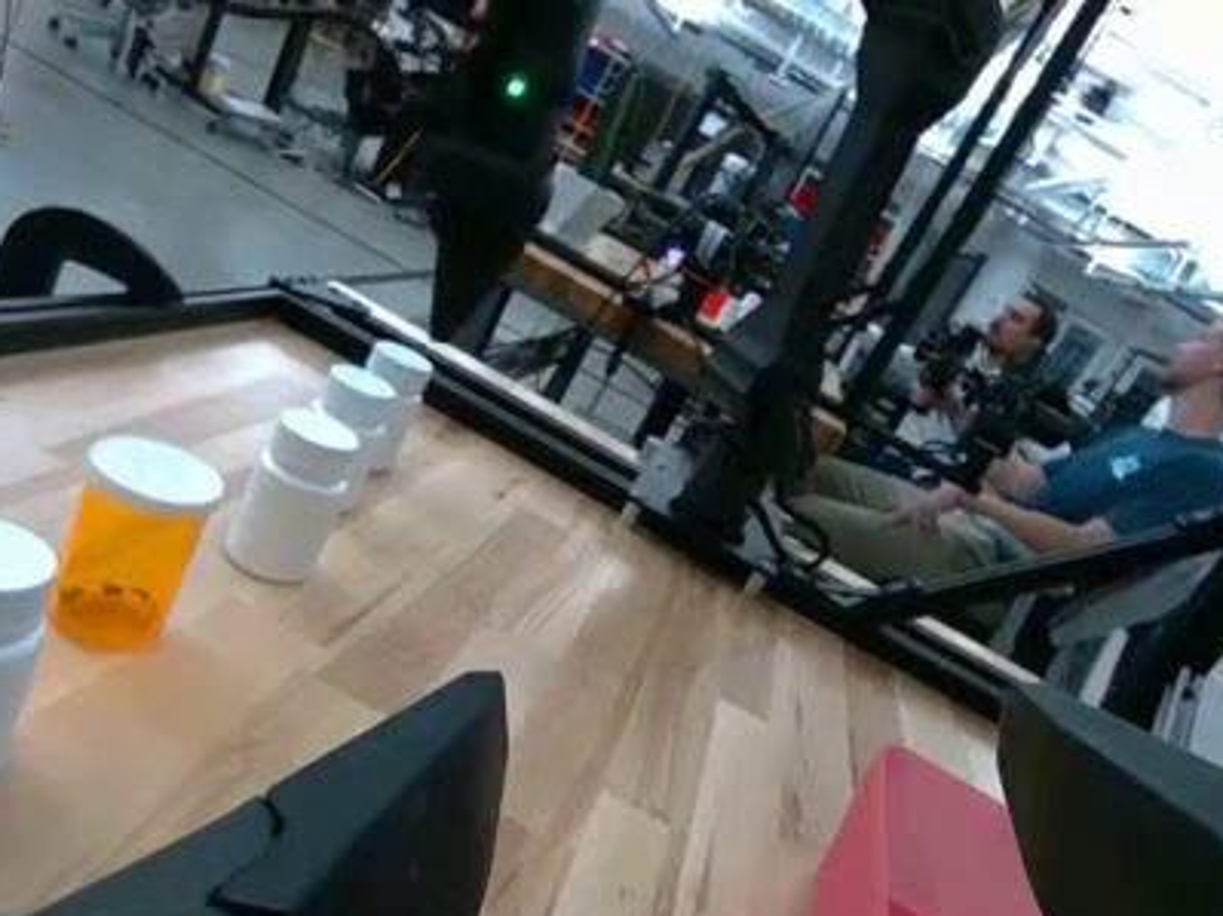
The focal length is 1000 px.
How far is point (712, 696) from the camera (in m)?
0.57
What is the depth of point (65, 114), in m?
4.04
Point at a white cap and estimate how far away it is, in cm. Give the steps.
Position in the image: (151, 473)
Opposite edges: (90, 449), (217, 503)
Size in the image = √((217 − 90)² + (503 − 449)²) = 138 px
True size ≈ 4.4 cm
Depth = focal length × true size ÷ size in the image = 1000 × 4.4 ÷ 138 = 31.9 cm
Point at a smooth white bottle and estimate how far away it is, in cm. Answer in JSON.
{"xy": [396, 363], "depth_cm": 57.3}
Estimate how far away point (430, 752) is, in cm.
8.4
